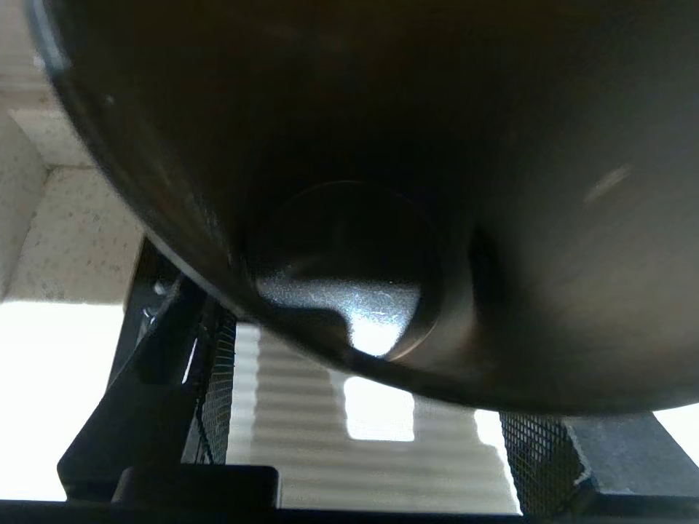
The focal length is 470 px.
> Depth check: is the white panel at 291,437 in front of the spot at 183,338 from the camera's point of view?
Nope
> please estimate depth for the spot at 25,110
Approximately 21.1 cm
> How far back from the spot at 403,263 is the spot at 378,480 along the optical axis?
Approximately 3.8 cm
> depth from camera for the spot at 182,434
Approximately 5.9 cm
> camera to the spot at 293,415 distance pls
Approximately 18.1 cm
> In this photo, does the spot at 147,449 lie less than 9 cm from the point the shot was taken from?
Yep
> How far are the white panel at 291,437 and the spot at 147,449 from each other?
Approximately 12.8 cm
